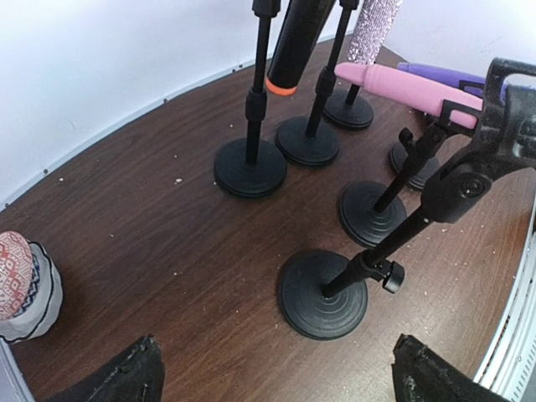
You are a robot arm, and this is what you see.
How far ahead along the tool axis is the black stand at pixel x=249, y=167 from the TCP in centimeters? 33.0
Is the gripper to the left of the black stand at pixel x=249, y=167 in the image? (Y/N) N
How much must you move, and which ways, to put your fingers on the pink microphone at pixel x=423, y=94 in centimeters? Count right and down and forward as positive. [13.2, -9.2, 18.2]
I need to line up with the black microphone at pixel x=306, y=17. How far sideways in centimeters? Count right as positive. 2.2
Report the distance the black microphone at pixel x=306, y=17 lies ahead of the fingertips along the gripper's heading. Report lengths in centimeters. 17.3
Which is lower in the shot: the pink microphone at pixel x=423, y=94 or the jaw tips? the jaw tips
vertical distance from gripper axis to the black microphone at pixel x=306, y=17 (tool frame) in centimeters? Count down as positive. -14.9
